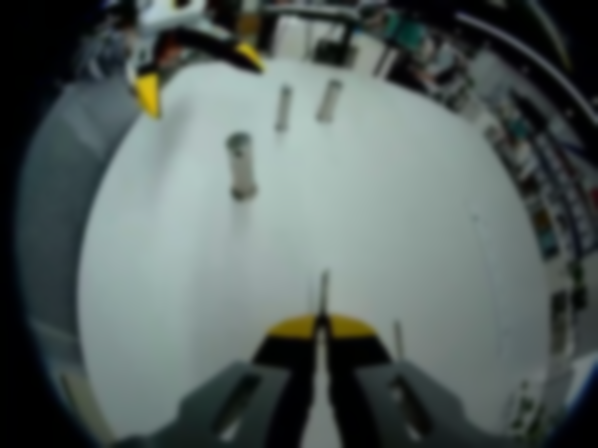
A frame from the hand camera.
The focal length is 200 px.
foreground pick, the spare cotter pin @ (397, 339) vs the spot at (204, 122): spare cotter pin @ (397, 339)
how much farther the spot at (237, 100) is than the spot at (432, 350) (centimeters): 10.0
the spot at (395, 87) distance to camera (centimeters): 44.5
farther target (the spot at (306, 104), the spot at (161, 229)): spot at (306, 104)
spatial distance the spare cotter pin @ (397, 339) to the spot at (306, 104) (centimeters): 34.2
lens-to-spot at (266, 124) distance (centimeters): 23.4
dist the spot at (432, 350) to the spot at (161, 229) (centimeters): 29.9
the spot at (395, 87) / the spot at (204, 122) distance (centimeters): 54.2
